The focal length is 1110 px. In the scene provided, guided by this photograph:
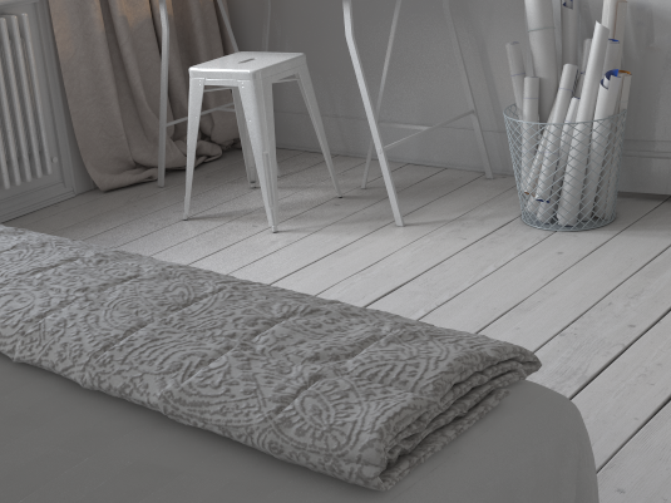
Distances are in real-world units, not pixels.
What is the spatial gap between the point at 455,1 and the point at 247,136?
90 centimetres

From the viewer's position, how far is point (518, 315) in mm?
2866

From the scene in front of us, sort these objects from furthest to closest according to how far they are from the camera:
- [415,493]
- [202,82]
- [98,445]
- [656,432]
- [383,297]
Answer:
[202,82] > [383,297] > [656,432] > [98,445] > [415,493]

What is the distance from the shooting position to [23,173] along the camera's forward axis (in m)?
3.97

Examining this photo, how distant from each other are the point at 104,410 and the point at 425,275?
75.3 inches

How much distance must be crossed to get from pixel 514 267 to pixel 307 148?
1.63m

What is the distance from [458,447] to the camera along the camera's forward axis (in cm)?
125

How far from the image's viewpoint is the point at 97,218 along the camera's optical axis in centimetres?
397

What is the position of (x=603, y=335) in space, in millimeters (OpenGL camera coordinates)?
(643, -199, -2717)

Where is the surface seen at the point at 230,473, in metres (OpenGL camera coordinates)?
(-0.11, -0.24, -1.21)

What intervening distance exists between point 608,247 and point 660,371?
793 mm

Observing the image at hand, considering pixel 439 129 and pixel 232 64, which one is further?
pixel 439 129

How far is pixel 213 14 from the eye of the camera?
450 cm

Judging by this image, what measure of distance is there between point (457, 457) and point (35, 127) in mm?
3103

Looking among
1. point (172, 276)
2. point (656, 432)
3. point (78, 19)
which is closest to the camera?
point (172, 276)

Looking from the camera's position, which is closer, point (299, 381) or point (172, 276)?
point (299, 381)

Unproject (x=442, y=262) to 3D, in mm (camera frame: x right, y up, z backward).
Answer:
(309, -31, -3262)

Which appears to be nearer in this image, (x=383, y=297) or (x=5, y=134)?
(x=383, y=297)

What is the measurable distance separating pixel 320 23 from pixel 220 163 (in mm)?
709

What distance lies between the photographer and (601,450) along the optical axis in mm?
2234

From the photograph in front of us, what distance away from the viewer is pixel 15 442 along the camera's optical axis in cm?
129

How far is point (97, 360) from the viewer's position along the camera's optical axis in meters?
1.39

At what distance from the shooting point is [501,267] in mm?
3188
